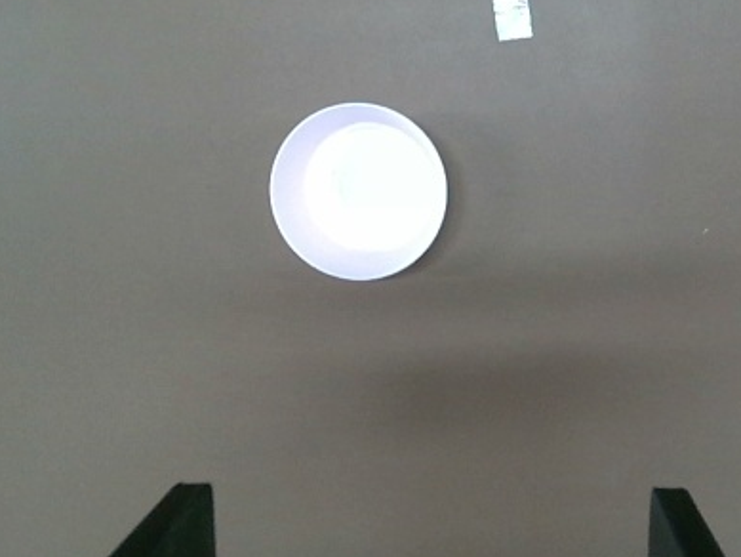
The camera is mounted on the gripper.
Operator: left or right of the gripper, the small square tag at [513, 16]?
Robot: right
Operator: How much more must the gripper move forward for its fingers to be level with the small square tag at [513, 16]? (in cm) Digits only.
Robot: 36.5
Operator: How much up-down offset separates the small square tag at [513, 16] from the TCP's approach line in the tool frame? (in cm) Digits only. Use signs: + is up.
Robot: +17.4
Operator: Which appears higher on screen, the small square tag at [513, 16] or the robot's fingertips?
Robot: the small square tag at [513, 16]
